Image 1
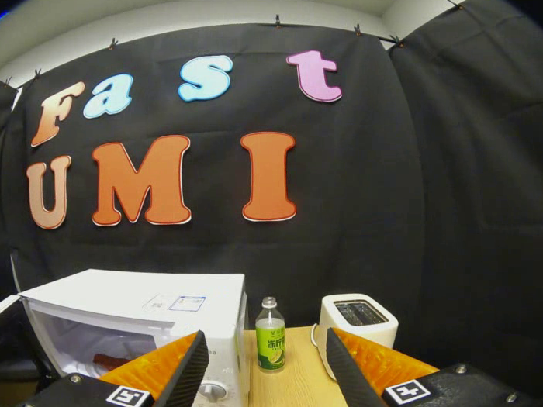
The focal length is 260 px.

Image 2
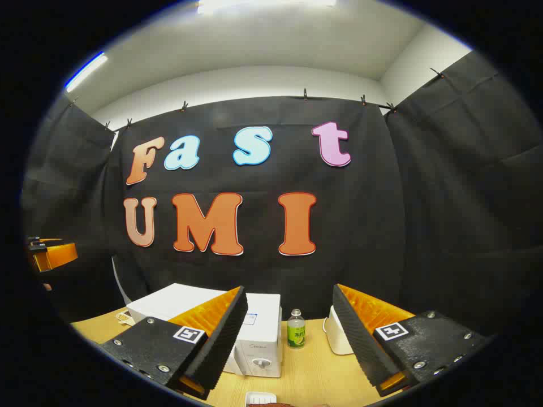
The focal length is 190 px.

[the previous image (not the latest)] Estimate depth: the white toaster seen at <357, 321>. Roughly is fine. 38 cm, roughly.
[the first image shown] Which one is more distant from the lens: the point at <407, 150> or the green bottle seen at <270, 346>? That's the point at <407, 150>.
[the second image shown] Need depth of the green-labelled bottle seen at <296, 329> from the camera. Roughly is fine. That's 43 cm.
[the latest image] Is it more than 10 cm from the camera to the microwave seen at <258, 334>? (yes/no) Yes
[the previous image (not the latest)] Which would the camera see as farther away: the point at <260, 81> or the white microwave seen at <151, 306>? The point at <260, 81>, by depth.
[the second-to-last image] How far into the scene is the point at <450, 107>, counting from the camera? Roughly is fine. Roughly 65 cm from the viewpoint.
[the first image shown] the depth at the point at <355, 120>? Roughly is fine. Somewhere near 77 cm.
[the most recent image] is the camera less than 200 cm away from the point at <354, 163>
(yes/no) Yes
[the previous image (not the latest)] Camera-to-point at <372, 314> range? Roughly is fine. About 40 cm from the camera.
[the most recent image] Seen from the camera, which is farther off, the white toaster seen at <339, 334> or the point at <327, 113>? The point at <327, 113> is further.
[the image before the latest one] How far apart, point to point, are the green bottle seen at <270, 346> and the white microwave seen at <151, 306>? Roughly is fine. roughly 26 cm
